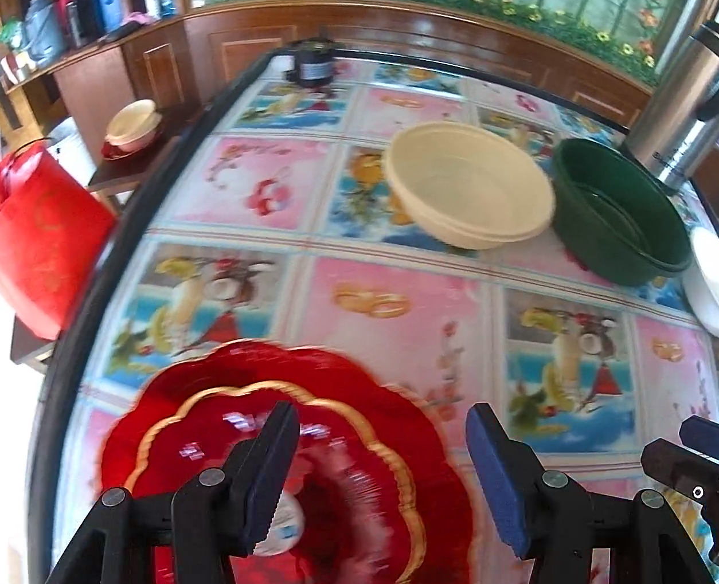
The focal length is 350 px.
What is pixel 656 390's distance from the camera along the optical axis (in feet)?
0.71

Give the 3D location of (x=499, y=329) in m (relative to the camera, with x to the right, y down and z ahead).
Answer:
(0.100, 0.026, 0.239)

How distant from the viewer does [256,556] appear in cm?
15.0

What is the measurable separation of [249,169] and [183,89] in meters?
1.18

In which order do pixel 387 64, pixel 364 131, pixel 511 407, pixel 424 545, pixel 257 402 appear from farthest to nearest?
1. pixel 387 64
2. pixel 364 131
3. pixel 511 407
4. pixel 257 402
5. pixel 424 545

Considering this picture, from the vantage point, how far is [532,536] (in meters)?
0.06

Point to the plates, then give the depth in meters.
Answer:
(294, 501), 0.170 meters

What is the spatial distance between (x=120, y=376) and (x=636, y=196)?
52.1 cm

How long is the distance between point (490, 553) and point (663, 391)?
212 mm

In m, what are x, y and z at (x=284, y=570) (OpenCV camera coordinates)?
(-0.045, 0.152, 0.148)

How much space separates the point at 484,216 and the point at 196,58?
4.242 feet

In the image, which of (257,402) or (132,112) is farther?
(132,112)

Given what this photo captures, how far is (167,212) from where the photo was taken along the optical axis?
284 mm

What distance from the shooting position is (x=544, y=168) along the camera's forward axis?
1.156 feet

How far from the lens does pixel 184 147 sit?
0.33 m

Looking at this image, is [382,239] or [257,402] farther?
[382,239]

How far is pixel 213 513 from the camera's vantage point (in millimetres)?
62

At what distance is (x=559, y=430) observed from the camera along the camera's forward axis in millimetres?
201
